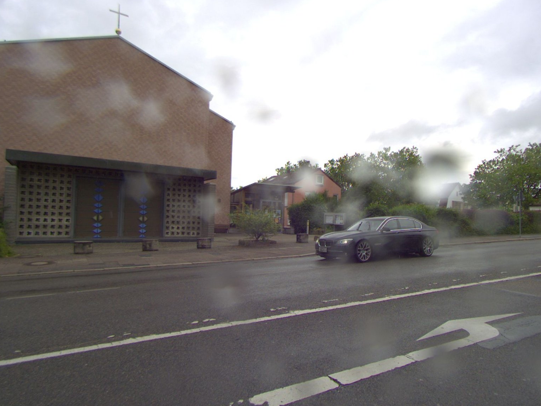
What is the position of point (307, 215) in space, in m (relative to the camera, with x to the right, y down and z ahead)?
(3.21, 1.04, 29.49)

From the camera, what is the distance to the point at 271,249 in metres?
13.8

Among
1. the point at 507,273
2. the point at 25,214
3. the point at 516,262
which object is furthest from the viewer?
the point at 25,214

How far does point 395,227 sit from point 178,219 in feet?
42.2

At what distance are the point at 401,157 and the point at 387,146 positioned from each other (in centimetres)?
508

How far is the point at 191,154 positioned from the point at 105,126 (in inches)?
217

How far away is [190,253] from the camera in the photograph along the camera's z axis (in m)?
12.5

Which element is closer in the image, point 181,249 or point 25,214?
point 181,249

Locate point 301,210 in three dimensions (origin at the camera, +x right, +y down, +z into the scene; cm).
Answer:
(271, 68, 2992)

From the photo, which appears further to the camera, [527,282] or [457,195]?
[457,195]

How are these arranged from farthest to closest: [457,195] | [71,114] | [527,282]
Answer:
[457,195] → [71,114] → [527,282]

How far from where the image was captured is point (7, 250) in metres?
11.7

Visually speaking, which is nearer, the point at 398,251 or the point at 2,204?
the point at 398,251

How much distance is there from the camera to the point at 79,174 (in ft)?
59.0

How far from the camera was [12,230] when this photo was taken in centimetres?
1563

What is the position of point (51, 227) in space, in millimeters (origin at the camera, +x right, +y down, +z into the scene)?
(-10600, 1163, 17210)

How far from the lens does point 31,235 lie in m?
16.8

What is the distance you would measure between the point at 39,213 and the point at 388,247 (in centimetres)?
1598

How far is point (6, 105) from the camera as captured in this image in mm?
19374

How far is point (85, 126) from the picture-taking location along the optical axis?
21.3m

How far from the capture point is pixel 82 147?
21152 millimetres

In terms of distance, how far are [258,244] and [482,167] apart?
51.5 meters

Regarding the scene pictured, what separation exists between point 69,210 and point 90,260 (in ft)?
26.8
